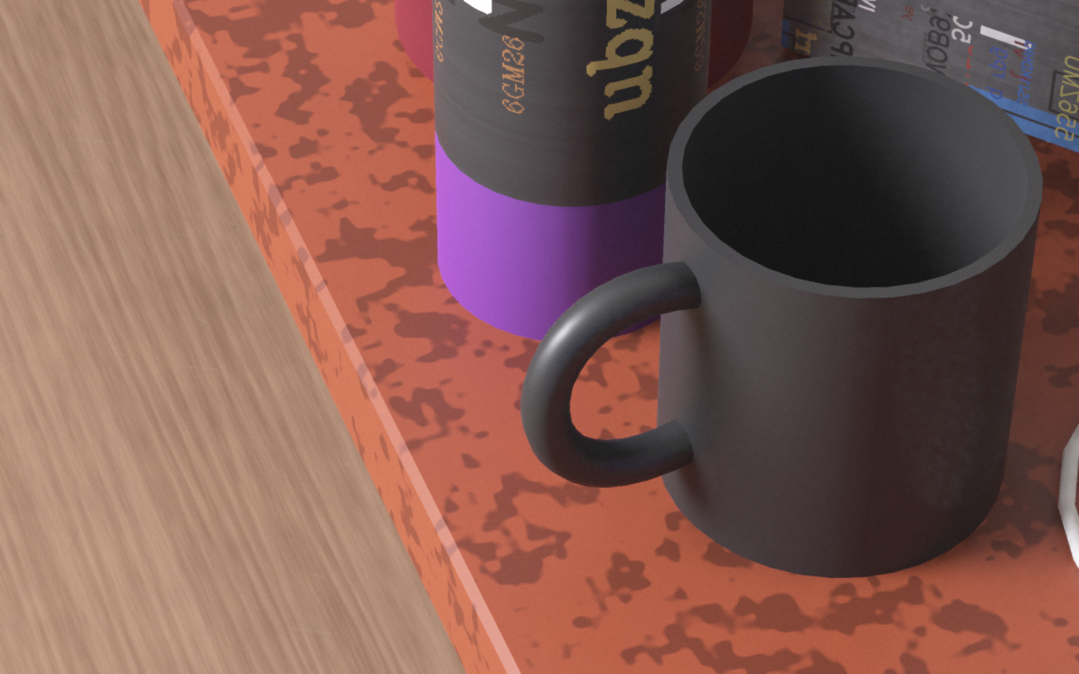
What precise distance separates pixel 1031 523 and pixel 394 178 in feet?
0.583

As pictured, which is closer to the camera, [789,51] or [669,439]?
[669,439]

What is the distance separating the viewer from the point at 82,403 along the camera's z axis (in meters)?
1.767

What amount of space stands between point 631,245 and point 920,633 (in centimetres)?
11.0

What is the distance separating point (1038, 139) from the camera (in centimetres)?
81.9

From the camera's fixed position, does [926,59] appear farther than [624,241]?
Yes

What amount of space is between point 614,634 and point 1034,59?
0.626 feet

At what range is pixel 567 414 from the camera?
687mm

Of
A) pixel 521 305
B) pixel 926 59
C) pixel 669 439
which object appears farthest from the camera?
pixel 926 59

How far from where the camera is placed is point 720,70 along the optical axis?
2.731 ft

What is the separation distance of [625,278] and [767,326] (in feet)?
0.098

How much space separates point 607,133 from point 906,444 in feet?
0.312

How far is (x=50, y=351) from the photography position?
1796 millimetres

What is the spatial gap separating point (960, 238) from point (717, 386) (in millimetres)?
72

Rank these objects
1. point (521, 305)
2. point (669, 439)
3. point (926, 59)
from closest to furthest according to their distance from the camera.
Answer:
point (669, 439) < point (521, 305) < point (926, 59)

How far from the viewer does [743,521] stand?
71.1 cm

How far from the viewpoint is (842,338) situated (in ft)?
2.190

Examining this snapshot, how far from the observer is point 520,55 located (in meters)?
0.713

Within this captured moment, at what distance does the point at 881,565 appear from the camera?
2.337 ft

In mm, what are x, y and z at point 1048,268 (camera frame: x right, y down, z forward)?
(116, -16, 785)

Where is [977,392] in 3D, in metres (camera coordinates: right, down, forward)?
(0.088, 0.011, 0.691)

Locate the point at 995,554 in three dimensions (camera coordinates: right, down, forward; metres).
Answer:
(0.095, 0.046, 0.719)
